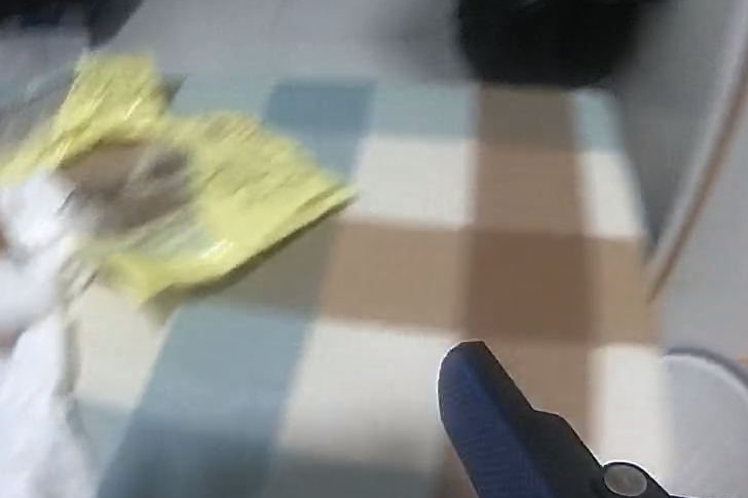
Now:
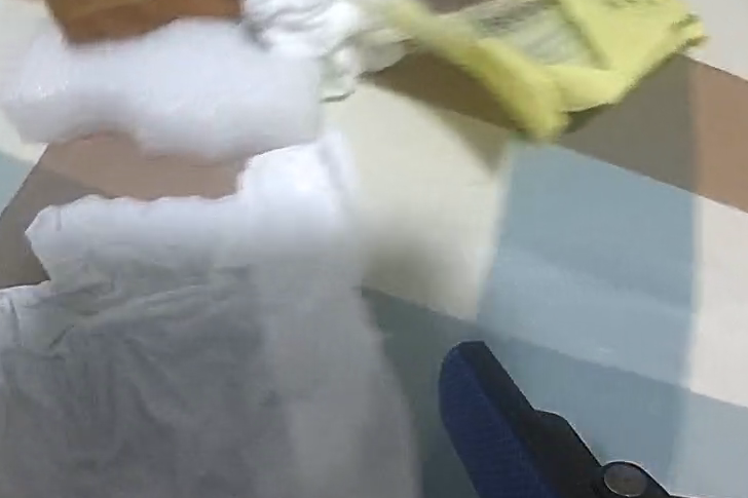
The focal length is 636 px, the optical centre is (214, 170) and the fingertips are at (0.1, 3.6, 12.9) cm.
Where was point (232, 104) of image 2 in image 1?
[6, 306]
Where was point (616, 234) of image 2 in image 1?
[239, 354]
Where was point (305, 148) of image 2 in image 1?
[45, 326]
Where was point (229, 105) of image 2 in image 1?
[5, 306]
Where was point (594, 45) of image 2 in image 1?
[221, 237]
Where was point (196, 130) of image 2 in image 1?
out of view
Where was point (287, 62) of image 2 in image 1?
[35, 278]
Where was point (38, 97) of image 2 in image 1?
out of view
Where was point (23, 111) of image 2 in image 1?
out of view
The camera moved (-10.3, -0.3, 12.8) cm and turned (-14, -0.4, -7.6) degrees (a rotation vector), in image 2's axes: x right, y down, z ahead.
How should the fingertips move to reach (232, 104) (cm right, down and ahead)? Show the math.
Same point in image 1: (6, 306)
Lens distortion: too large to triangulate
Depth ≈ 16.0 cm
Right of the camera = (x - centre x) · depth / focal length = (232 - 214) · 16.0 / 636 = 0.5 cm
Down from the camera = (y - centre y) · depth / focal length = (104 - 170) · 16.0 / 636 = -1.7 cm
From the fingertips = (right, down, depth) - fingertips = (0.5, -1.7, 16.0) - (0.1, 3.6, 12.9) = (0.4, -5.3, 3.1) cm
Between the fingers? no
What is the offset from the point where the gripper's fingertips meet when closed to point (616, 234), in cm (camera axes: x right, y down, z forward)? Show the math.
Same point in image 1: (239, 354)
Lens distortion: too large to triangulate
Depth ≈ 14.6 cm
Right of the camera ≈ 10.9 cm
Down from the camera ≈ 1.7 cm
From the fingertips = (right, down, depth) - fingertips = (10.9, 1.7, 14.6) - (0.1, 3.6, 12.9) = (10.8, -1.9, 1.7) cm
Between the fingers? no
